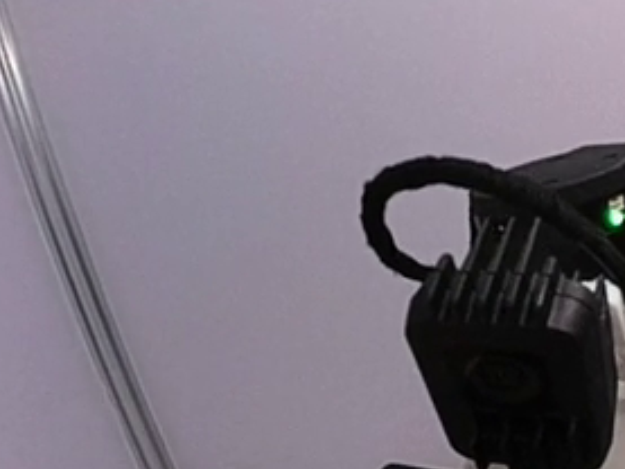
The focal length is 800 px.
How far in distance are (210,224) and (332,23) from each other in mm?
246

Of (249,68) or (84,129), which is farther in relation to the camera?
(84,129)

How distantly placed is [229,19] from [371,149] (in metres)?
0.183

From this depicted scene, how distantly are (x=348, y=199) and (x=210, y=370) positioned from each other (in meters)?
0.273

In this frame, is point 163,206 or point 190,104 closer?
point 190,104

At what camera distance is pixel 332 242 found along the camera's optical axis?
74.6 centimetres

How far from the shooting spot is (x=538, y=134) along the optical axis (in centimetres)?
62.7

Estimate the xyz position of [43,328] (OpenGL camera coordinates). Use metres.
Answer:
(-0.304, -0.105, -0.867)

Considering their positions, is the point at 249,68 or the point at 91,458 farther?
the point at 91,458

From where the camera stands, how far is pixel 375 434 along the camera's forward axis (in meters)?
0.790

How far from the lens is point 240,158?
766mm

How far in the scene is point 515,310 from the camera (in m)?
0.136

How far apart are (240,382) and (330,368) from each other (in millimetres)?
117

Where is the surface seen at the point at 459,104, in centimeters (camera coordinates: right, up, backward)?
(12.2, 10.8, -65.0)

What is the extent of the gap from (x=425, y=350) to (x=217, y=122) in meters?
0.640

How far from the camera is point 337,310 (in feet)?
2.517

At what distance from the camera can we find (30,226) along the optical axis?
0.877 meters

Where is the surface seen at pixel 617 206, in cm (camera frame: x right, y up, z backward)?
(9.2, 0.9, -23.0)

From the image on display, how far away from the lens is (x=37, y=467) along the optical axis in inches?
32.13

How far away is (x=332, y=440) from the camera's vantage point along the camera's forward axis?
819mm

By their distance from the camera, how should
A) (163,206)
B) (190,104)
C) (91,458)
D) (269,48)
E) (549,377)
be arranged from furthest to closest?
(91,458) > (163,206) > (190,104) > (269,48) > (549,377)

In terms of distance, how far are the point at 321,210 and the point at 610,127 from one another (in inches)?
10.86

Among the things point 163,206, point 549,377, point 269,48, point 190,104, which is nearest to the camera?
point 549,377
